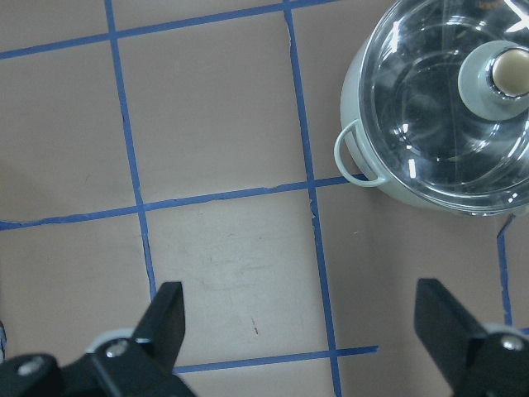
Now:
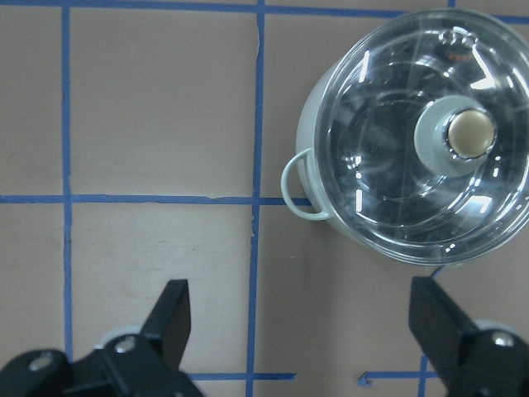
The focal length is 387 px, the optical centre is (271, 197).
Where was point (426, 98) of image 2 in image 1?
[463, 55]
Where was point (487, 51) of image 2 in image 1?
out of view
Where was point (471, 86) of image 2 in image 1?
[507, 32]
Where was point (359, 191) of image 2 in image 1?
[411, 160]
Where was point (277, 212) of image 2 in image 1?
[332, 191]
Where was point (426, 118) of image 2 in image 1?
[467, 67]
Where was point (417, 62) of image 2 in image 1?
[447, 23]
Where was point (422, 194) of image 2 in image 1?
[477, 149]
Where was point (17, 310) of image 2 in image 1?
[112, 316]
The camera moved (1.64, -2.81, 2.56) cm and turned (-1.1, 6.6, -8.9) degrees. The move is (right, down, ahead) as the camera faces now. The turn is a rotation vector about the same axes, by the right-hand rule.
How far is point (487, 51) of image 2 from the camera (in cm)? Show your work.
Same point in image 1: out of view, so can't triangulate
Depth: about 37.4 cm
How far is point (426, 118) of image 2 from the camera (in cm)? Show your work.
Same point in image 1: (467, 67)
Lens distortion: small
With the camera's turn undone = (467, 67) rotated by (1.1, -6.6, 8.9) degrees = (432, 93)
Parallax in y = 93 - 118 = -25 px
Pixels from centre = 93 - 197 = -104 px
Depth = (focal length * move down - pixels from centre * move ahead) / parallax = (387 * (-2.81) - (-104) * 2.56) / (-25) = (-1087.47 - (-266.24)) / (-25) = -821.23 / (-25) = 32.8 cm
